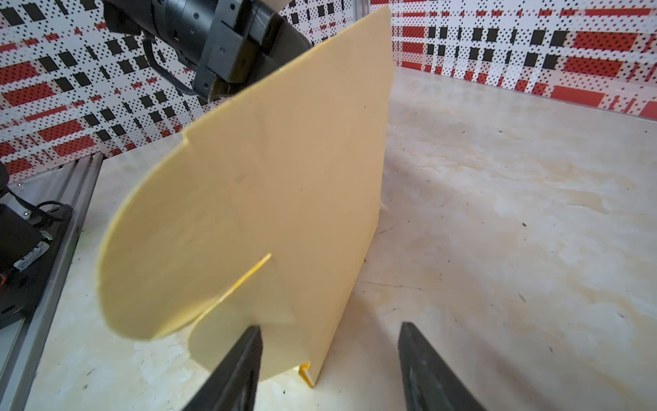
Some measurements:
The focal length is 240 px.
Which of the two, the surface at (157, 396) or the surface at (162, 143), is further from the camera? That's the surface at (162, 143).
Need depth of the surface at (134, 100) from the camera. Around 532 mm.
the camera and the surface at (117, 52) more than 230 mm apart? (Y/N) Y
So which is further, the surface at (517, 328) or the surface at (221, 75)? It would be the surface at (517, 328).
